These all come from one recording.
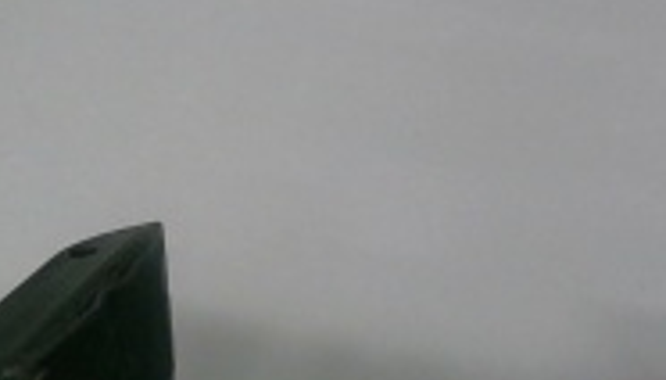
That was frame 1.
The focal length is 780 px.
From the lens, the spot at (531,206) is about 6in away.
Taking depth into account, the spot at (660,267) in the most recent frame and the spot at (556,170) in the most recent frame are 1in apart.
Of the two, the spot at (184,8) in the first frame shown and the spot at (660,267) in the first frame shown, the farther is the spot at (184,8) in the first frame shown.
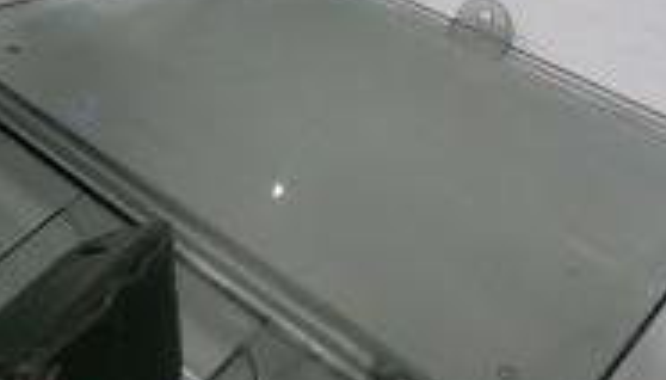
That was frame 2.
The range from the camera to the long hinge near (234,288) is 6in.
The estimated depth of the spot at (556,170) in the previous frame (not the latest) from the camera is 6in.
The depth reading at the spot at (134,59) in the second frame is 10in.
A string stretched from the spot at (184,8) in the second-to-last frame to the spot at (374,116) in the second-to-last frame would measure 2in.
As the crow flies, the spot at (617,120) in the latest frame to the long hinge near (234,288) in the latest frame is 5in.
